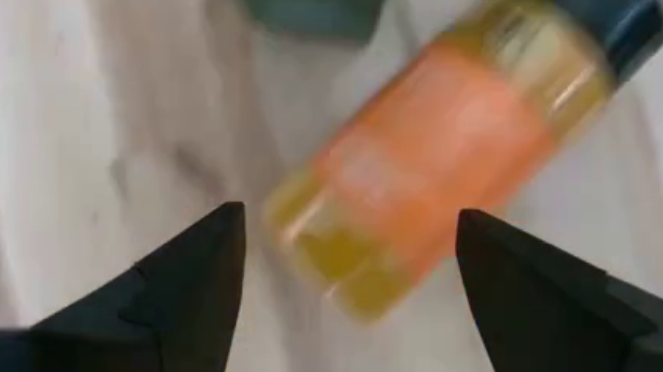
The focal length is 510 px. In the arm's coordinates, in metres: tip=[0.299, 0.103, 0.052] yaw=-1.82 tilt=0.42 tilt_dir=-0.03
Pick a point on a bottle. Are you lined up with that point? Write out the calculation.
Bottle: pixel (508, 83)
Spot straight below the gripper: (356, 220)
Gap right in the image ≈ 0.036 m
Gap up in the image ≈ 0.033 m
Image right, in the arm's axes = (cos(yaw), sin(yaw)) = (cos(-1.82), sin(-1.82)) = (-0.247, -0.969)
Image up, in the arm's axes = (-sin(yaw), cos(yaw)) = (0.969, -0.247)
Move = gap right × image right + gap up × image up = 0.036 × (-0.247, -0.969) + 0.033 × (0.969, -0.247) = (0.023, -0.043) m
New position = tip + move = (0.299, 0.103) + (0.023, -0.043) = (0.322, 0.060) m
Distance to move = √(0.023² + (-0.043)²) = 0.049 m
Lined up (within 0.02 m)? 0.049 ≥ 0.02, so no
